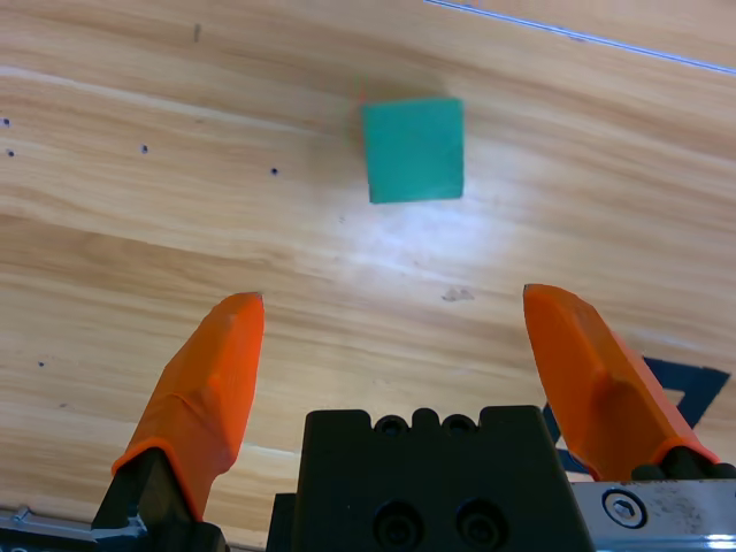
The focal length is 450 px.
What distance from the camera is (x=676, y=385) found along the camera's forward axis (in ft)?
0.923

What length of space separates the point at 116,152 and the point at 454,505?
0.241 meters

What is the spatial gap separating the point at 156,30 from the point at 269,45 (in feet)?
0.172

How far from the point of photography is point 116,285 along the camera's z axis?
265 millimetres

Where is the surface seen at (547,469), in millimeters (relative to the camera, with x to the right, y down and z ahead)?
(26, 28, 66)

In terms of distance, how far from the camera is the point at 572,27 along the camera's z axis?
0.199 meters

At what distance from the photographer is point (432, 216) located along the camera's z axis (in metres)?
0.240

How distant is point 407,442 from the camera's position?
0.071 meters

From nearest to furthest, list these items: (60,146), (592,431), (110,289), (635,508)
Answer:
(635,508) < (592,431) < (60,146) < (110,289)

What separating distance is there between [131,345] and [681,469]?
289mm

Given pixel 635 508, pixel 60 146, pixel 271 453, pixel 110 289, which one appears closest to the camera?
pixel 635 508

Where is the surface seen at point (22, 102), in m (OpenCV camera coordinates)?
(-0.171, -0.088, 0.222)

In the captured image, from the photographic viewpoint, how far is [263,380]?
291mm

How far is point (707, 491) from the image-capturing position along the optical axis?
0.228ft

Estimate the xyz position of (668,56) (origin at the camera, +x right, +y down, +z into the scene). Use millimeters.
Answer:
(137, -101, 203)

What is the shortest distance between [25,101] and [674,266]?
349mm

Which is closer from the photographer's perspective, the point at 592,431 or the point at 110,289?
the point at 592,431

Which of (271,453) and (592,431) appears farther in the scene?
(271,453)

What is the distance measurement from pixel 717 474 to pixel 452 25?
7.64 inches

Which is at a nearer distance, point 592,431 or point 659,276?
point 592,431

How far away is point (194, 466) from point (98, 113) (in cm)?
20.6

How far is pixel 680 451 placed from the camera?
0.265 feet

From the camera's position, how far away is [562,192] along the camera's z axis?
0.762ft
